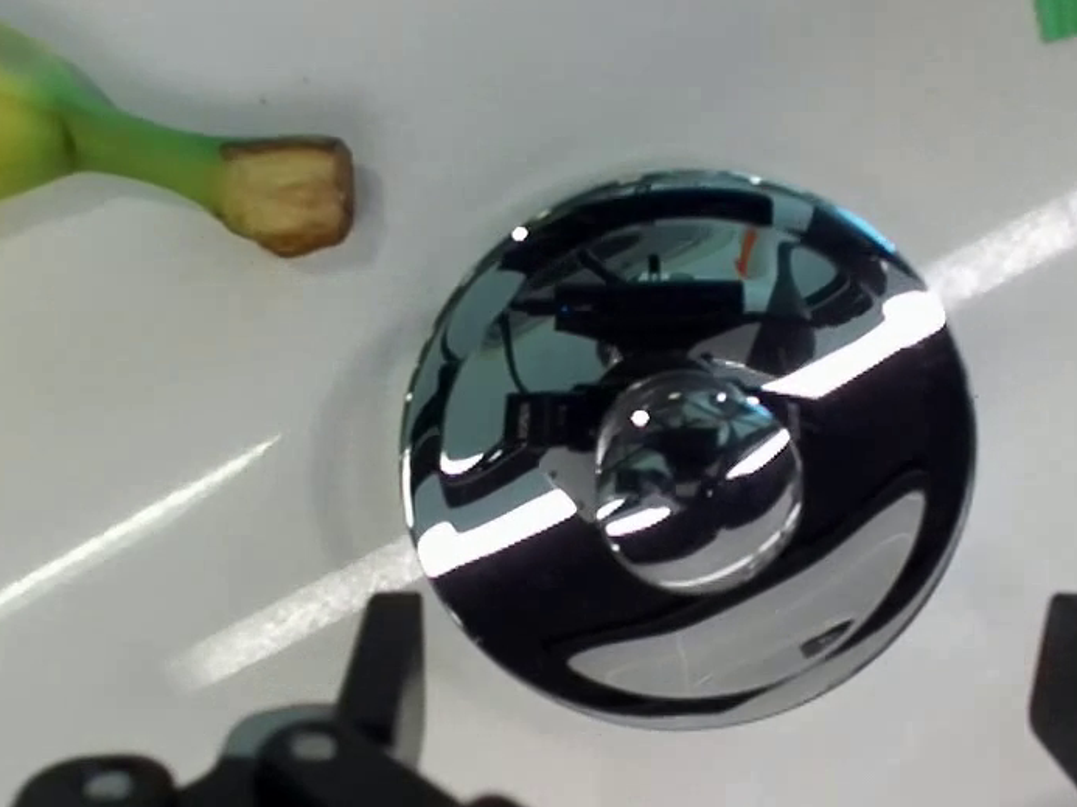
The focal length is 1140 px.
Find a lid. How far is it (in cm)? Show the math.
Location: (692, 400)
Edge pixels: (404, 449), (972, 449)
Span in pixels = 972 - 404 = 568 px
True span ~ 11.2 cm
Distance from the camera = focal length * true span / span in pixels = 1140 * 11.2 / 568 = 22.5 cm
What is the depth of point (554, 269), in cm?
22.5
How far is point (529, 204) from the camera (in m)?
0.253
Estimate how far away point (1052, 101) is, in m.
0.242
